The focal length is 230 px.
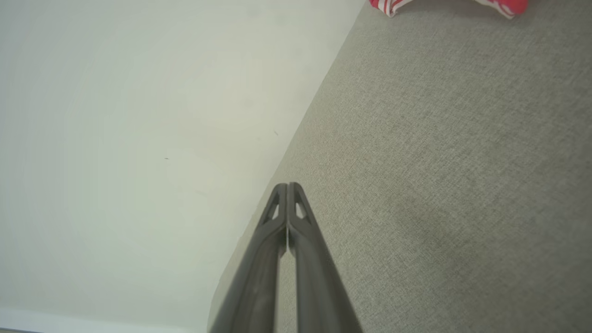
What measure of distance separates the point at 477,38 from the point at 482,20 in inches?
0.66

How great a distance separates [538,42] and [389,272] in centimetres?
17.8

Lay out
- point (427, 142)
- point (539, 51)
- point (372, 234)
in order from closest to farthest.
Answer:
point (539, 51) → point (427, 142) → point (372, 234)

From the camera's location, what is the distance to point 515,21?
14.7 cm

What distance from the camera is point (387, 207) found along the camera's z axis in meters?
0.195

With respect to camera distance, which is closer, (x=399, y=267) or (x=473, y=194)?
(x=473, y=194)

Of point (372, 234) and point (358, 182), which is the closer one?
point (372, 234)

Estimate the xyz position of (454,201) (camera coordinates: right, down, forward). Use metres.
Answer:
(0.105, 0.012, 0.149)

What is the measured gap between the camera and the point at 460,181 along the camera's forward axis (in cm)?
14.9

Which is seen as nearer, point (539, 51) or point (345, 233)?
point (539, 51)

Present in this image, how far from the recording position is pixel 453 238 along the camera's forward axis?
0.143 meters

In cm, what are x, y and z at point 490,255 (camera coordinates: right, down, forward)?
(10.8, 4.0, 12.3)

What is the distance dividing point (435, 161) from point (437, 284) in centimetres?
8.6

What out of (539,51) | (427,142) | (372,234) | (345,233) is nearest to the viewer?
(539,51)

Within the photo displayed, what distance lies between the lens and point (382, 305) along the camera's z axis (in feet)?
0.559

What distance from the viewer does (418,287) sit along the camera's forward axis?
152 millimetres

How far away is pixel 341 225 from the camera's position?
0.788 feet

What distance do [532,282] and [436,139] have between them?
107 millimetres

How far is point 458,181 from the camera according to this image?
15.0cm

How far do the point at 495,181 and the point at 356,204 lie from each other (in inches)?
4.54

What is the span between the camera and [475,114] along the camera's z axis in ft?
0.502

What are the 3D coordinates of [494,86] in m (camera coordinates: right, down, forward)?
(0.132, -0.065, 0.147)

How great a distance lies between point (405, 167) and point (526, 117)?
0.081 metres
